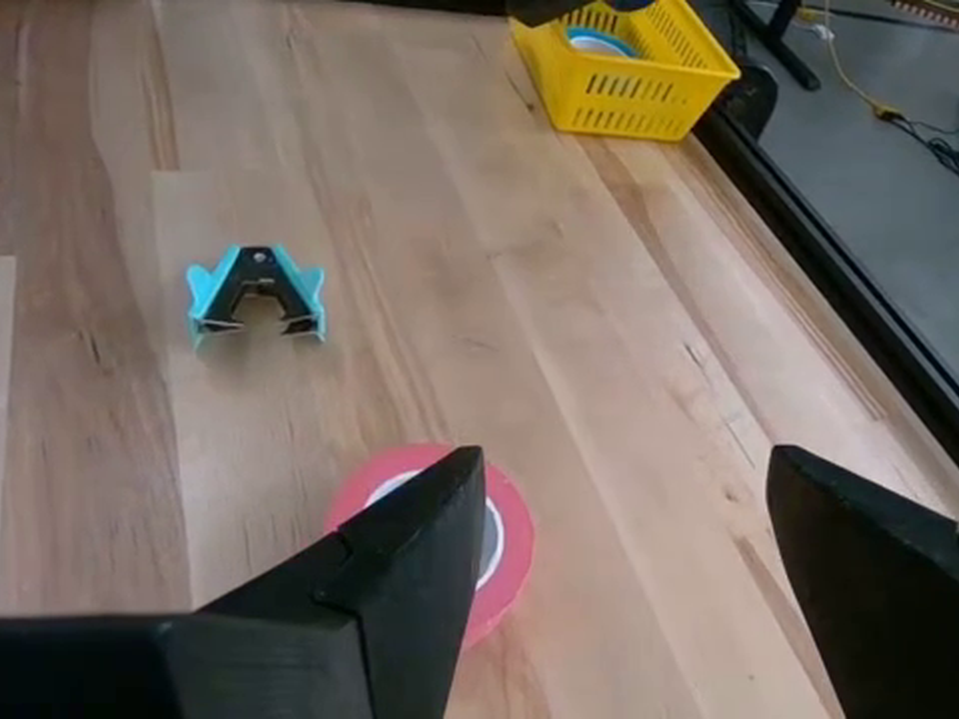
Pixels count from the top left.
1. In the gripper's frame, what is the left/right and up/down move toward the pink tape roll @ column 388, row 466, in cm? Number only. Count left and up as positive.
7.2, -5.1
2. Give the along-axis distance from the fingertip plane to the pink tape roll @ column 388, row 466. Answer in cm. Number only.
8.9
